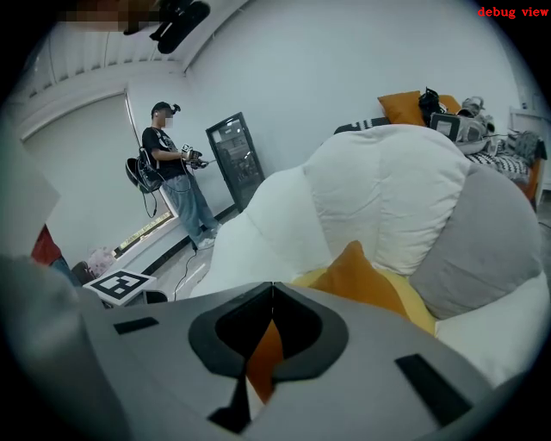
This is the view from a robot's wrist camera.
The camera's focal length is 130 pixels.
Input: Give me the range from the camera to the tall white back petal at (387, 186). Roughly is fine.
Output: around 243 mm
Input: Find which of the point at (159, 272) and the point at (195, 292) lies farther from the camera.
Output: the point at (159, 272)
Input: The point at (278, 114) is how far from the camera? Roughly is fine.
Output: around 1212 mm
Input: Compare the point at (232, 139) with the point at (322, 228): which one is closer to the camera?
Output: the point at (322, 228)
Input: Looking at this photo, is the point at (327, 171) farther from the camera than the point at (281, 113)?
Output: no
